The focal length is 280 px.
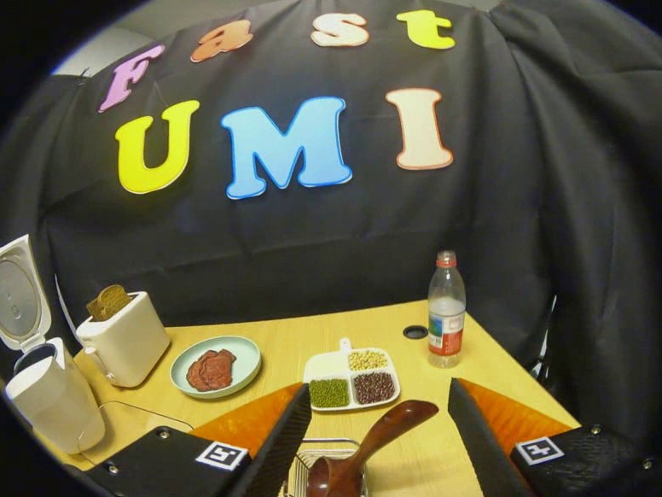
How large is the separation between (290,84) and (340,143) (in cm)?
28.0

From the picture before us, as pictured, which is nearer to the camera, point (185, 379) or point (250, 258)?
point (185, 379)

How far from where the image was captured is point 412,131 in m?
0.675

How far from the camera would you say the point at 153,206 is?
720mm

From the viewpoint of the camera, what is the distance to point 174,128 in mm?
677

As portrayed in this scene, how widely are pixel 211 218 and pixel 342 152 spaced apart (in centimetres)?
41.6

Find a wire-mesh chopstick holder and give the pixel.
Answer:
(328, 488)

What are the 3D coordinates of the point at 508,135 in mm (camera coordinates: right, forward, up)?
(481, 592, 383)

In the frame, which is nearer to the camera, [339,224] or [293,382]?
[293,382]

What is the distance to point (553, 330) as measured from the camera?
22.02 inches

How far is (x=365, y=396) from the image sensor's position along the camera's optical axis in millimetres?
358

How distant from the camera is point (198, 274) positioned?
761 millimetres

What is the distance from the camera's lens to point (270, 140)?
2.280 feet

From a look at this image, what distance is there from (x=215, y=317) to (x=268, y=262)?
275mm

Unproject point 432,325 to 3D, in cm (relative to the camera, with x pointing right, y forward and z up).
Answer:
(15.8, 39.2, -13.7)

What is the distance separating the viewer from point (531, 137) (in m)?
0.558

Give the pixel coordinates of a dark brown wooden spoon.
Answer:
(362, 454)

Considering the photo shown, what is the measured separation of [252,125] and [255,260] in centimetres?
44.1
